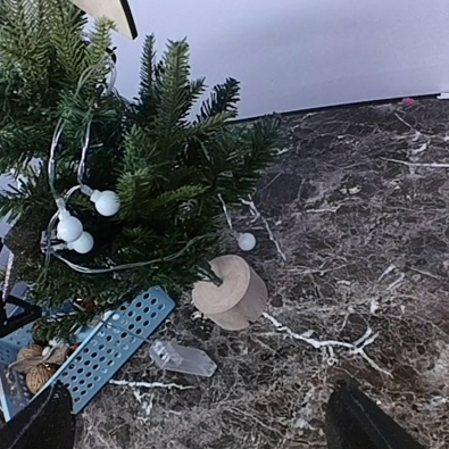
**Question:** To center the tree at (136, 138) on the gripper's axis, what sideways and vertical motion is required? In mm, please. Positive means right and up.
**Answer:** [-39, 27]

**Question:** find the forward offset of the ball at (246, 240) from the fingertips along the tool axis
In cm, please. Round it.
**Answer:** 37

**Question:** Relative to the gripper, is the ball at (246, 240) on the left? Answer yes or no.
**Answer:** no

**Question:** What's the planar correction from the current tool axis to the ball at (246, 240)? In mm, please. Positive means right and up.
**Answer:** [59, -161]

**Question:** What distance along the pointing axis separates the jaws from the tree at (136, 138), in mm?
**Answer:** 170

